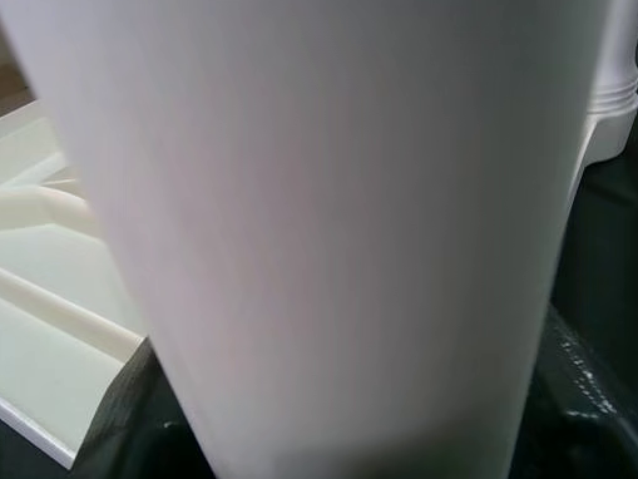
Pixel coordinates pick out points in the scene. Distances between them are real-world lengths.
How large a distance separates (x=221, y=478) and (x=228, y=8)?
0.172 ft

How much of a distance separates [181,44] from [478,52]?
0.085ft

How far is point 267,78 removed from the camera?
0.05 metres

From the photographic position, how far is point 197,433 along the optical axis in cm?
6.1

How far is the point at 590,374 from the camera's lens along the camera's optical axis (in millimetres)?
64

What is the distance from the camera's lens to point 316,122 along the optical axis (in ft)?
0.15

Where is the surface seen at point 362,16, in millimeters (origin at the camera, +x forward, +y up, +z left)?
(43, 19, -4)

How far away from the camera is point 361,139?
0.05 meters

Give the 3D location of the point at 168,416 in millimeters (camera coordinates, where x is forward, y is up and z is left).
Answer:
(60, -21, 18)

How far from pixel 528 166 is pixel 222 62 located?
31mm

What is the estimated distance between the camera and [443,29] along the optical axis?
0.04 meters

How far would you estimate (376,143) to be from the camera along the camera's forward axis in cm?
4.8

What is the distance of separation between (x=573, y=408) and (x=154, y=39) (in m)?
0.06

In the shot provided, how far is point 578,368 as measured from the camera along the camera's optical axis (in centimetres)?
6.4

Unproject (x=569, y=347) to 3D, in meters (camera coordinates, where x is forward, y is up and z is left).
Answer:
(0.067, -0.014, -0.032)

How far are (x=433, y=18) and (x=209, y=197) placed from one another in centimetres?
2.7

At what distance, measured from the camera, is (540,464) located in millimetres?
62
